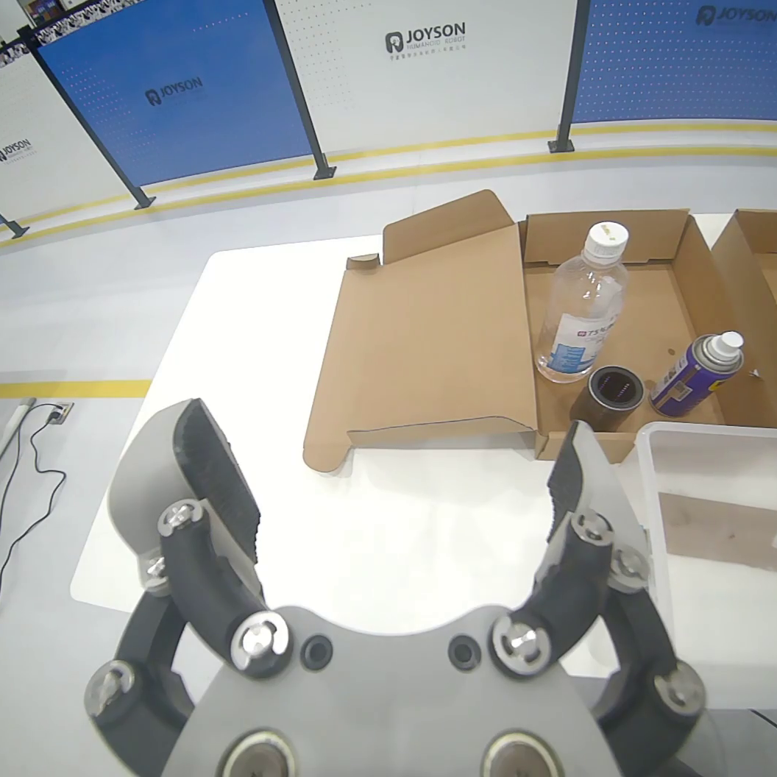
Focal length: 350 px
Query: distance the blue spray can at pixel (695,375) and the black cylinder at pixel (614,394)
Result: 7.0 centimeters
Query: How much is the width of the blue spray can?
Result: 4.3 centimeters
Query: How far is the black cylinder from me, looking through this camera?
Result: 34.3 centimeters
